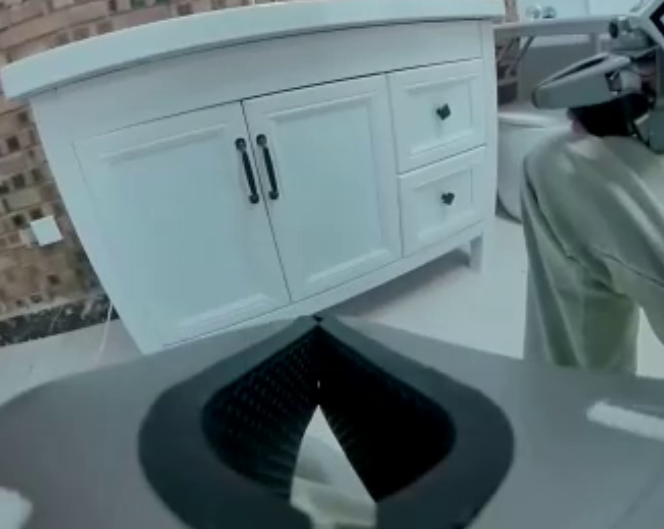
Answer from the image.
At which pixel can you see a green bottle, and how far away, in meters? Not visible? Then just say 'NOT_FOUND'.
NOT_FOUND
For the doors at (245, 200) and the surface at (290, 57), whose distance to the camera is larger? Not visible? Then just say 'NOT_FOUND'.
It would be the doors at (245, 200).
